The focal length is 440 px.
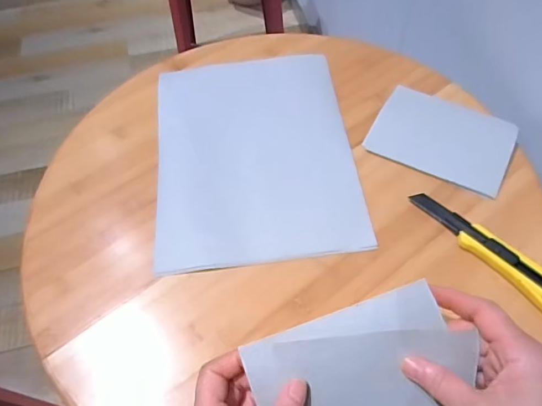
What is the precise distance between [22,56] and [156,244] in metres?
1.250

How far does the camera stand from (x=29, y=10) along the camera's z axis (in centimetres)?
150.3

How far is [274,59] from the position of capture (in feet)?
1.990

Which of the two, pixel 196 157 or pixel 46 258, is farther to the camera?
pixel 196 157

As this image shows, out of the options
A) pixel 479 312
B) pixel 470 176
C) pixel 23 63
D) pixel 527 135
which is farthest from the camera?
pixel 23 63

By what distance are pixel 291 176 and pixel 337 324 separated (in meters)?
0.230

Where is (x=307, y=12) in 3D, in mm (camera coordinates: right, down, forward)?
(113, -590, 1352)

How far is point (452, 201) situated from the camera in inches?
19.02

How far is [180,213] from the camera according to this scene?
496 millimetres

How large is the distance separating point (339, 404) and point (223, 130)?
349mm

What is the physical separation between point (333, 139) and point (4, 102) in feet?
3.829

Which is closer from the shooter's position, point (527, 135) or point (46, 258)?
point (46, 258)

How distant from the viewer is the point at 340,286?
0.440m

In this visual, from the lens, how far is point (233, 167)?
530 millimetres

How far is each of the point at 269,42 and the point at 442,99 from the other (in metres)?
0.250

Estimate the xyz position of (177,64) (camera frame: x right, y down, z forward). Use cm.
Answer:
(-13.1, -19.6, 61.3)

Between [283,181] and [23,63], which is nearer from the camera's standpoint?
[283,181]

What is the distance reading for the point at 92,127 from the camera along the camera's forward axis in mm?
562

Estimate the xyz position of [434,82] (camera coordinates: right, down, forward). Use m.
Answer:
(0.218, -0.161, 0.587)

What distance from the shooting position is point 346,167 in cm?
51.4

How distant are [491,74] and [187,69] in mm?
415

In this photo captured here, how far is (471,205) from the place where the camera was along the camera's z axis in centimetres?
48.2

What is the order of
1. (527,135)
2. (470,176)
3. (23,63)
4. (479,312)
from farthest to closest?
(23,63), (527,135), (470,176), (479,312)
